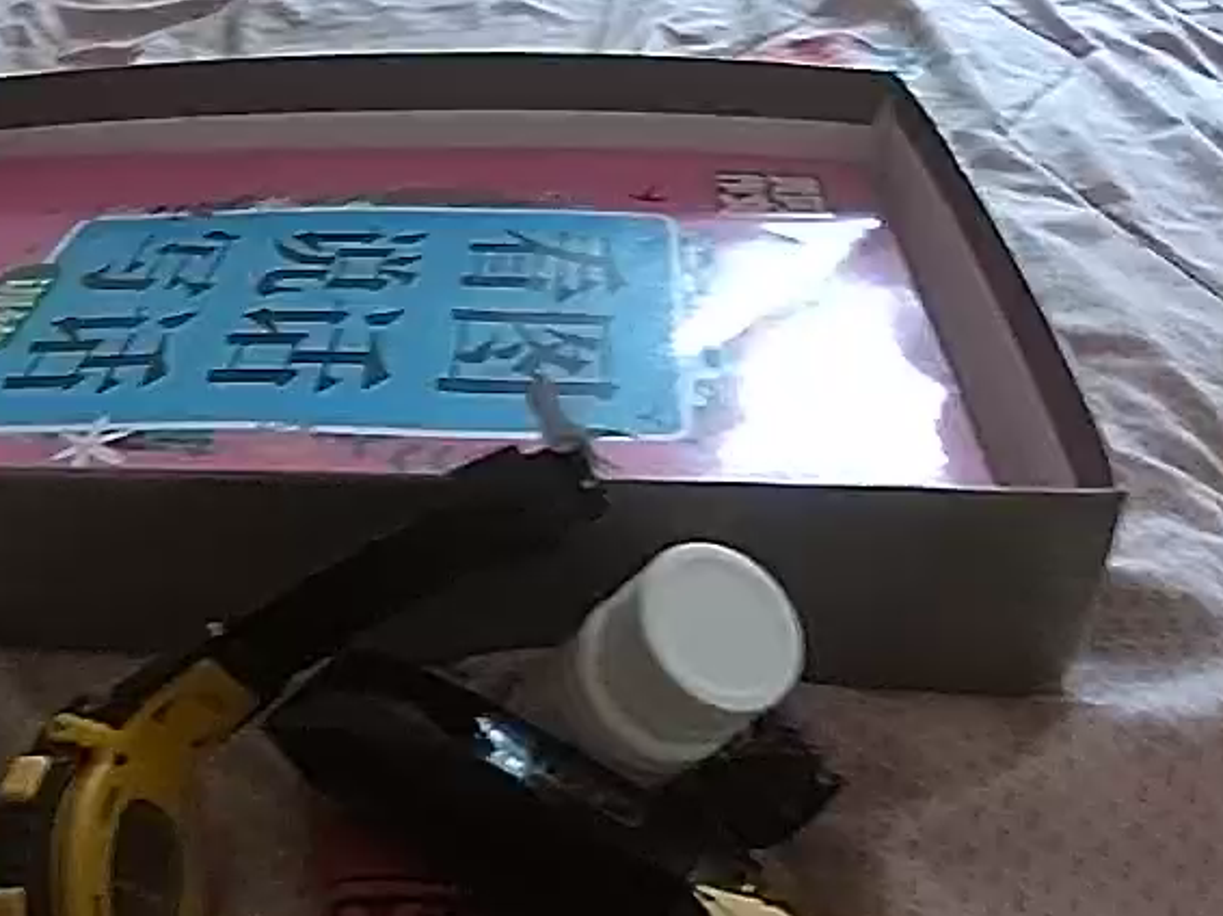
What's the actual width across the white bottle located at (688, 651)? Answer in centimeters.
2.5

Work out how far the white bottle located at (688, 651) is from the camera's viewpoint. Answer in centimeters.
17.5

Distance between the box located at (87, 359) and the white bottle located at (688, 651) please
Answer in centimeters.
18.3

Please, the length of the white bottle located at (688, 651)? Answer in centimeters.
3.5

